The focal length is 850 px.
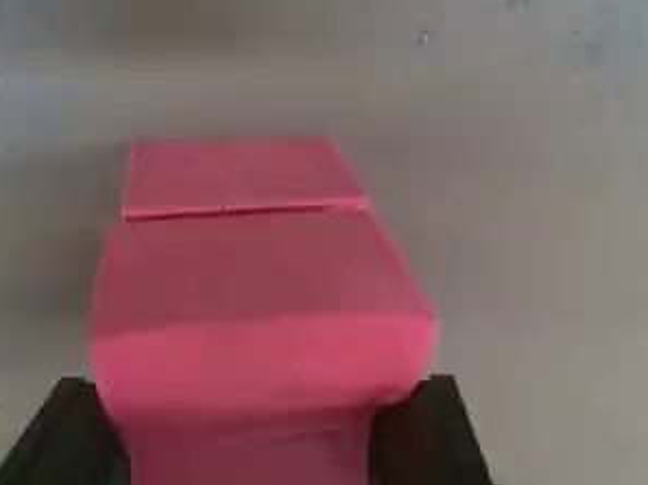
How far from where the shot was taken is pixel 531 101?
27.8 centimetres

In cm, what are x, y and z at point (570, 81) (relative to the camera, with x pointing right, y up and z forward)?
(8.2, 5.4, 27.8)

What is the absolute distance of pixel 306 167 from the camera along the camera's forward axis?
0.238 m

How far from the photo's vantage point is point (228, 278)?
0.162 metres

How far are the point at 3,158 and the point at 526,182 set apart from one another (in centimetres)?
17.0

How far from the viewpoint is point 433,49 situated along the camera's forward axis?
0.868 ft

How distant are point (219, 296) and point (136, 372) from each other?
0.021m

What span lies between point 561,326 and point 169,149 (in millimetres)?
157

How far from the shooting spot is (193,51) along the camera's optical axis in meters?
0.251

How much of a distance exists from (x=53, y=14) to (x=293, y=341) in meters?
0.145

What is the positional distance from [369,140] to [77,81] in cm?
9.3

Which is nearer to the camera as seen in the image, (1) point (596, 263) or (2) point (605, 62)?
(2) point (605, 62)

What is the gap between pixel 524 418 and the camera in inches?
12.77

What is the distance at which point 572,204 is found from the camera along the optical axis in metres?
0.295

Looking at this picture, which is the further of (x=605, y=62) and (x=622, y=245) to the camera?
(x=622, y=245)

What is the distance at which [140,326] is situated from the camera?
143 millimetres

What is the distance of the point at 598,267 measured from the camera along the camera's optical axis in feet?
1.005

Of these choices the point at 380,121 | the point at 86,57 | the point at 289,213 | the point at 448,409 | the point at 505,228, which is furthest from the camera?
the point at 505,228

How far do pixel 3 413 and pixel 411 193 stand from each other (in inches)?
6.02

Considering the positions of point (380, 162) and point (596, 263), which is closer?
point (380, 162)

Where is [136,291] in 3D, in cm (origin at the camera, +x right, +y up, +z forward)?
(-3.5, -0.9, 15.7)

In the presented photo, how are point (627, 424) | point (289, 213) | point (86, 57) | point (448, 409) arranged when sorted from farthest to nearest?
1. point (627, 424)
2. point (86, 57)
3. point (289, 213)
4. point (448, 409)

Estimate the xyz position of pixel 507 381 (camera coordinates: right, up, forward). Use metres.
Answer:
(0.067, -0.050, 0.317)
